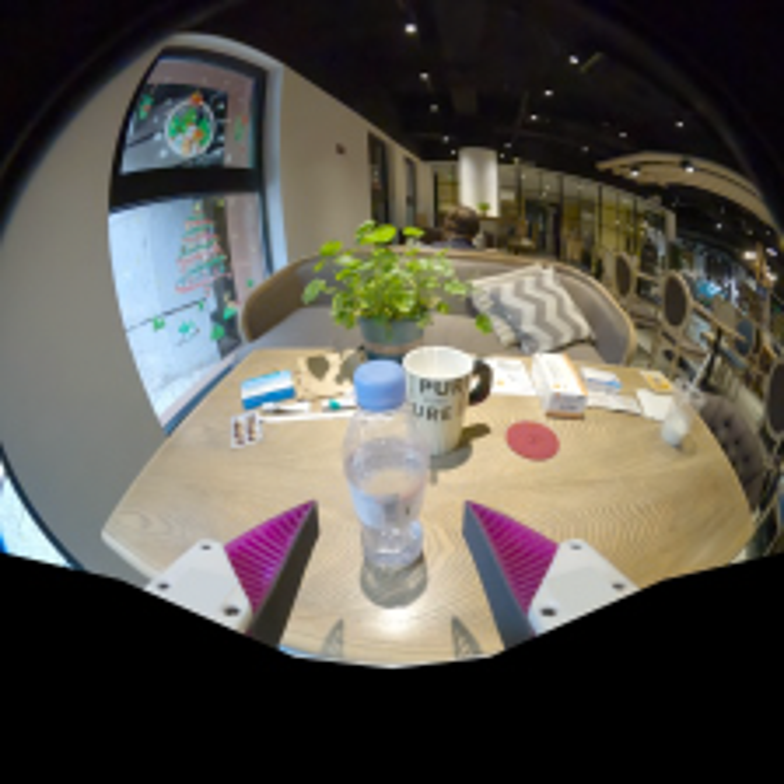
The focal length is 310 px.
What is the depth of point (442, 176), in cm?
500.0
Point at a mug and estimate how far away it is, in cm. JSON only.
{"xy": [439, 390], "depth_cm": 35.8}
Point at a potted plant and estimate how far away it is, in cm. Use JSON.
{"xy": [393, 295], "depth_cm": 52.6}
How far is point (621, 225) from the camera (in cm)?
428.4
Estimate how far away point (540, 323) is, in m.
1.21
